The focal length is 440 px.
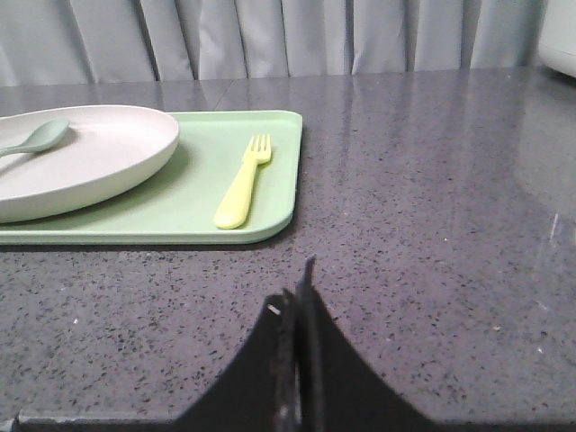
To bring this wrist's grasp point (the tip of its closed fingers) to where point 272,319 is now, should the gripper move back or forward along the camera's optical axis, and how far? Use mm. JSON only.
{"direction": "back", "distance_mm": 19}

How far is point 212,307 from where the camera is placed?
0.773 ft

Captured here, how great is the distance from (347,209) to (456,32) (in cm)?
48.8

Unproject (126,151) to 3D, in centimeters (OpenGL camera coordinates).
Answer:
(-15.6, 5.3, -43.6)

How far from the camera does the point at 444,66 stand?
2.288 ft

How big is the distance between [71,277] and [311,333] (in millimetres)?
221

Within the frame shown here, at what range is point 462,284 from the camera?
24.2cm

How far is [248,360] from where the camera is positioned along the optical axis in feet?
0.266

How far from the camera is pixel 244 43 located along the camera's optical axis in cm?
72.2

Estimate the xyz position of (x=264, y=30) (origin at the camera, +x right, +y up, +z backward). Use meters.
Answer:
(-0.033, 0.277, -0.703)

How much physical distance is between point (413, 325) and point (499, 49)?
2.020 feet

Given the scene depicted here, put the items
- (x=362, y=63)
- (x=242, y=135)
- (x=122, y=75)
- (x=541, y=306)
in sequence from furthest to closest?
1. (x=122, y=75)
2. (x=362, y=63)
3. (x=242, y=135)
4. (x=541, y=306)

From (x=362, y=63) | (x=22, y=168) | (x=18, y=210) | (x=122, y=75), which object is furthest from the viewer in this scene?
(x=122, y=75)

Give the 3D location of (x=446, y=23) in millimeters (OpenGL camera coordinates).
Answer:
(241, 271, -667)

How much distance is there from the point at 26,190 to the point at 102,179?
10.0 centimetres

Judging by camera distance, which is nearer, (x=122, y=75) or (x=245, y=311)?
(x=245, y=311)

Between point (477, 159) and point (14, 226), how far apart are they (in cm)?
36.7

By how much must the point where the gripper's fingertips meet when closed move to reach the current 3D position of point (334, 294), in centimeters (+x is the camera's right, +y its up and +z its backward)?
(2.4, -1.6, -12.3)

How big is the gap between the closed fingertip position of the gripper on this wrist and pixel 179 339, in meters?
0.118

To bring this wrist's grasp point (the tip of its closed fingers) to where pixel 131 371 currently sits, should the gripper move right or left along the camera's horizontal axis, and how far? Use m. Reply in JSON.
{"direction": "left", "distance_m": 0.072}

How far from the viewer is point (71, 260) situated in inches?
11.08

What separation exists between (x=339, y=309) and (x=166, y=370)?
0.089 meters

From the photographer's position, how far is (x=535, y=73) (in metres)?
0.648

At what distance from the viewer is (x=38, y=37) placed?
720mm

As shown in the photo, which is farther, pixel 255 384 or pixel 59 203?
pixel 59 203

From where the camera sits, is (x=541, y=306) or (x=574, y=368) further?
(x=541, y=306)

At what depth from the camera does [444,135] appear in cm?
44.4
